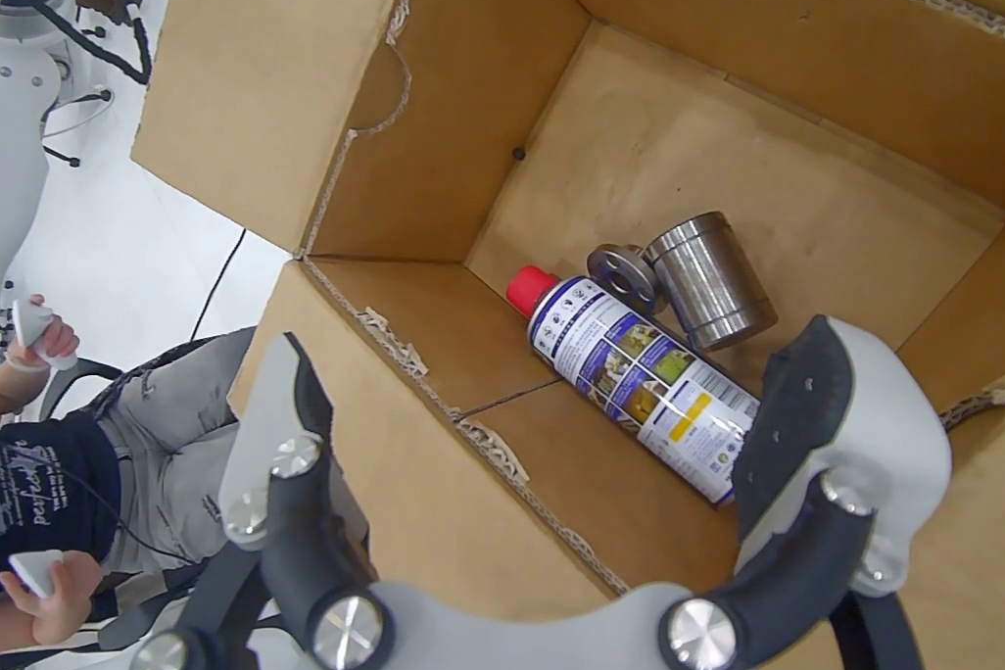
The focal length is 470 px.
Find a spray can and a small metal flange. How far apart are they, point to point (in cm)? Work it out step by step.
Spray can: at (642, 371), depth ≈ 27.3 cm
Small metal flange: at (627, 273), depth ≈ 30.1 cm
Difference across the image ≈ 6.0 cm
Depth difference = 30.1 - 27.3 = 2.8 cm
Distance = sqrt(difference across the image^2 + depth difference^2) = sqrt(6.0^2 + 2.8^2) = 6.6 cm
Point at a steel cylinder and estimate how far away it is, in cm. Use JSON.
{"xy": [710, 294], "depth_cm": 26.6}
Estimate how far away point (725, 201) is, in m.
0.303
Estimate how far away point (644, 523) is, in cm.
23.2
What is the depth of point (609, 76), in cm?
33.5
